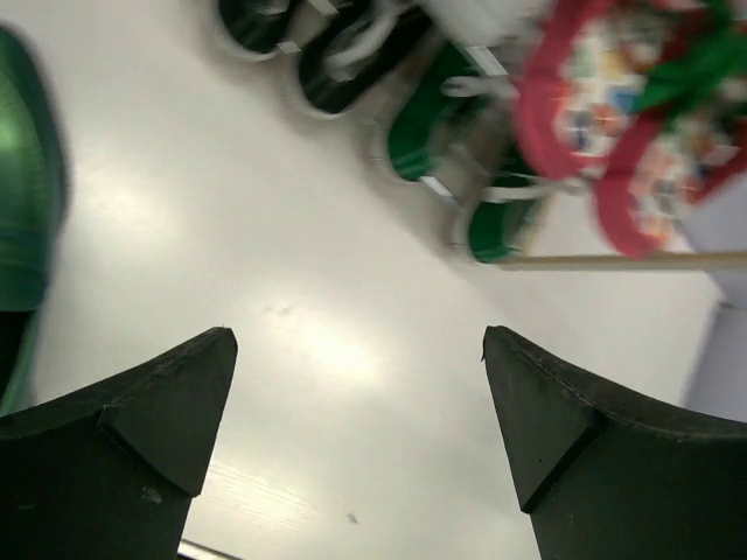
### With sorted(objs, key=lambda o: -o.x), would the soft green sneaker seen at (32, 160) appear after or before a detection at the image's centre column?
after

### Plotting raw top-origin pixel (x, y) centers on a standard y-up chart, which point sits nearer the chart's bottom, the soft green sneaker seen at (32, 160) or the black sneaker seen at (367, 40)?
the black sneaker

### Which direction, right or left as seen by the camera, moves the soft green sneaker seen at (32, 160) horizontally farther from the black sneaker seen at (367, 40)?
left

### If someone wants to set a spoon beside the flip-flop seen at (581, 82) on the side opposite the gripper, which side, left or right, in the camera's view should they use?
right

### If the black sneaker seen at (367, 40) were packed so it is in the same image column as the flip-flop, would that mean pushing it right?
yes

